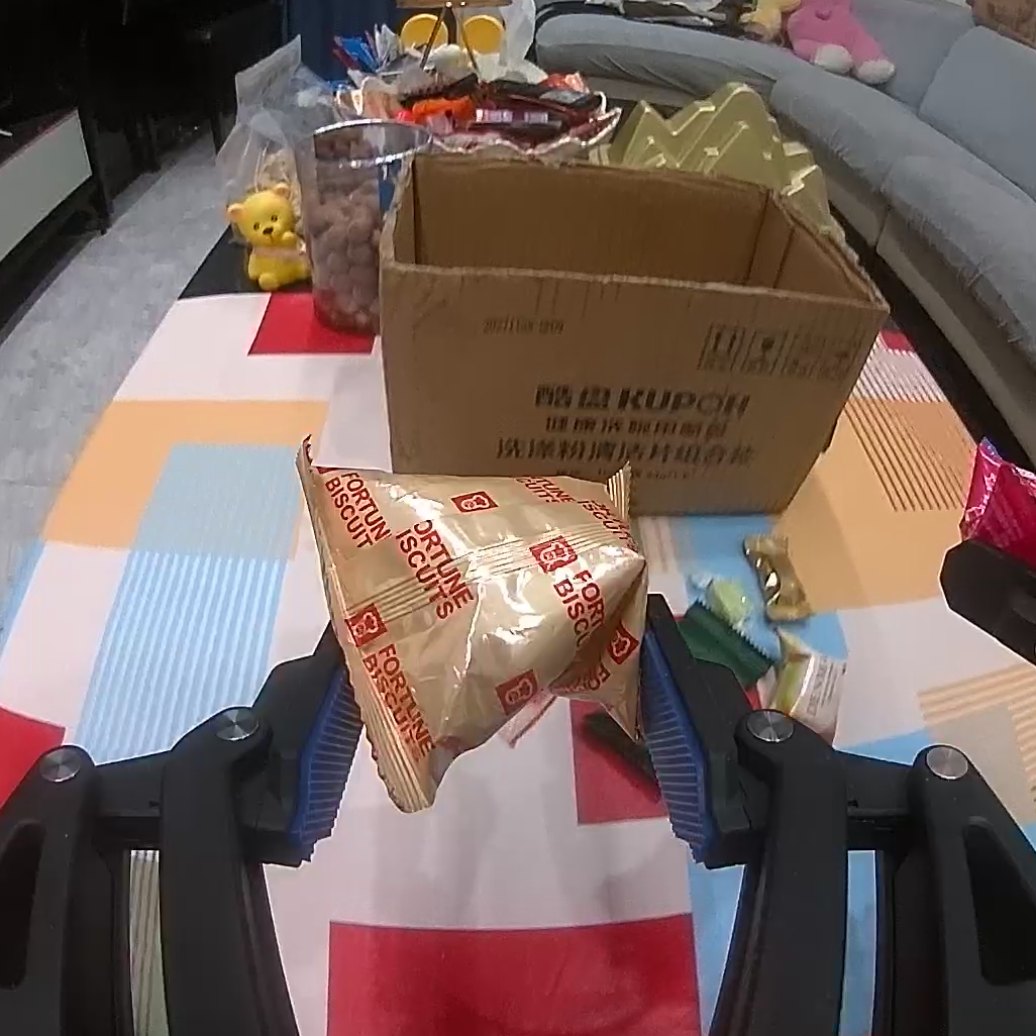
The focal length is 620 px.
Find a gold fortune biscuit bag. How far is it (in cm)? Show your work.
Pixel: (478, 600)
Edge pixels: (336, 632), (644, 564)
Size in the image = sqrt((644 - 336)^2 + (632 - 564)^2) = 315 px
Physical size ≈ 5.2 cm
Depth = focal length * physical size / size in the image = 620 * 5.2 / 315 = 10.2 cm
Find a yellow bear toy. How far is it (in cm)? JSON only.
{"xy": [265, 217], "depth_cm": 45.3}
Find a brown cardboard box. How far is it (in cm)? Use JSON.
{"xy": [585, 321], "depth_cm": 24.6}
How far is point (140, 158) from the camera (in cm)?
172.0
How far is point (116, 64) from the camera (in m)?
1.288
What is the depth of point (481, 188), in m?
0.343
